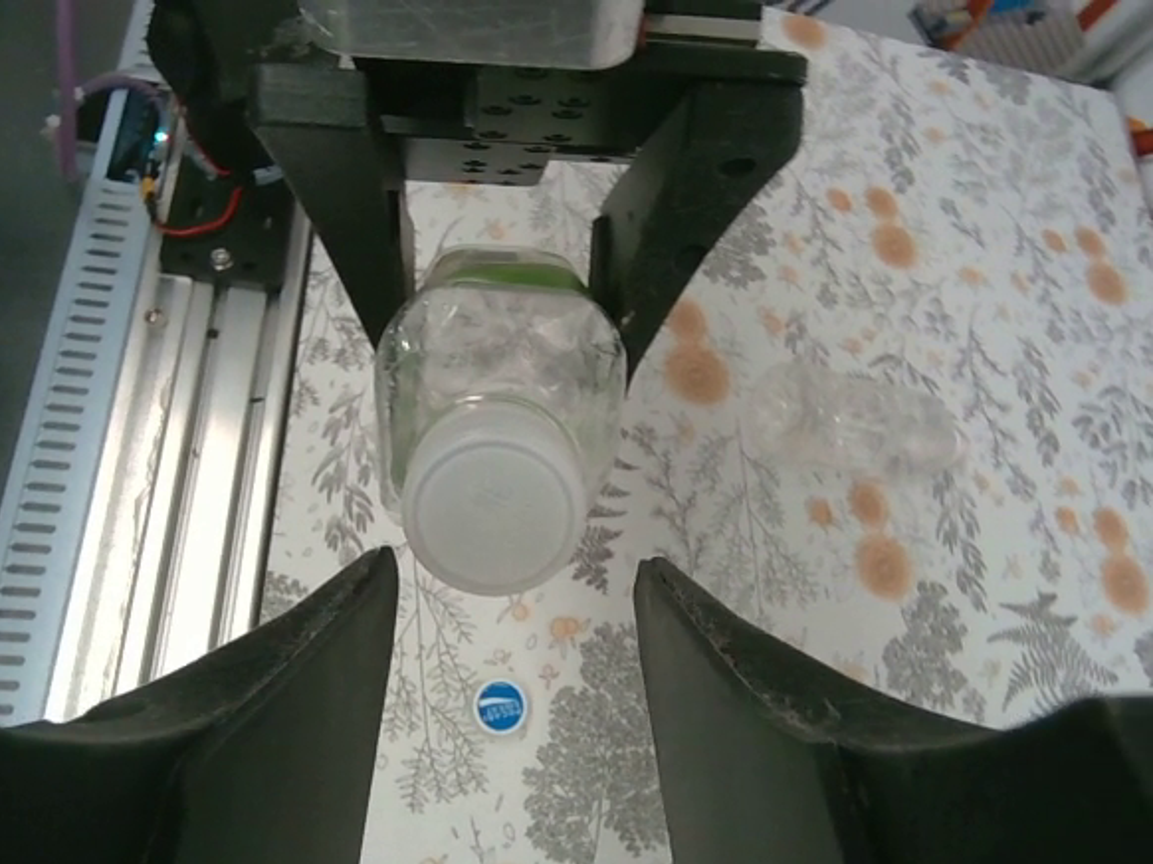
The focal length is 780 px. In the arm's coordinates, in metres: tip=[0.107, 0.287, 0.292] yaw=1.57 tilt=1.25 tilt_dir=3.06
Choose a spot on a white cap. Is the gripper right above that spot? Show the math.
White cap: pixel (494, 506)
Going straight down, the gripper lands at: (513, 572)
Gap right in the picture ≈ -0.008 m
Gap up in the picture ≈ 0.007 m
Picture right, in the arm's axes = (cos(yaw), sin(yaw)) = (cos(1.57), sin(1.57)) = (0.001, 1.000)
Picture up, in the arm's axes = (-sin(yaw), cos(yaw)) = (-1.000, 0.001)
Move = gap right * picture right + gap up * picture up = -0.008 * (0.001, 1.000) + 0.007 * (-1.000, 0.001) = (-0.007, -0.008) m
Goal = tip + move = (0.107, 0.287) + (-0.007, -0.008) = (0.100, 0.279) m
Length of the move = sqrt((-0.007)^2 + (-0.008)^2) = 0.011 m
Lined up (within 0.02 m)? 0.011 < 0.02, so yes
